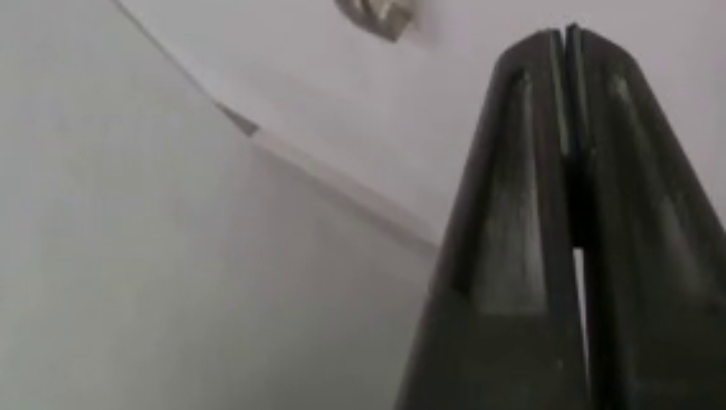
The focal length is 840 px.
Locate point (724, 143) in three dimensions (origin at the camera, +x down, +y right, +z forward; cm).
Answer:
(-1.8, 11.1, 24.7)

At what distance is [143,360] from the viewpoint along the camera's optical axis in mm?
1029

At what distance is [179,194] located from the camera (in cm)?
105.6

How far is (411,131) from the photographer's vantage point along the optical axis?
506mm

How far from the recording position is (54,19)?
112.3cm

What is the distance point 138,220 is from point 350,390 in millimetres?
322

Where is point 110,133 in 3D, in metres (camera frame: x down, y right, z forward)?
(-0.092, -0.303, 1.082)

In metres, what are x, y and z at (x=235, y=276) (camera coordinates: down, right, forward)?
(0.079, -0.144, 1.028)

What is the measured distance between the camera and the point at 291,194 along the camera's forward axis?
1034 mm

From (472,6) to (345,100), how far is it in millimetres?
269

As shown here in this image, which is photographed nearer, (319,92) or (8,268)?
(319,92)

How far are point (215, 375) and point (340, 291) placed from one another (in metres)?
0.164

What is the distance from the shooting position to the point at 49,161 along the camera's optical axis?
1.089 meters

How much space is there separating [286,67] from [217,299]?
53.3 centimetres

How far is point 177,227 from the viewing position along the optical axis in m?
1.049

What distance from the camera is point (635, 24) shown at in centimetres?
21.0

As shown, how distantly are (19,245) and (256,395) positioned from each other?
0.336m

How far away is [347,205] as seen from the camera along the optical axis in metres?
1.021

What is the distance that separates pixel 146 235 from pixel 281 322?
19.3 centimetres
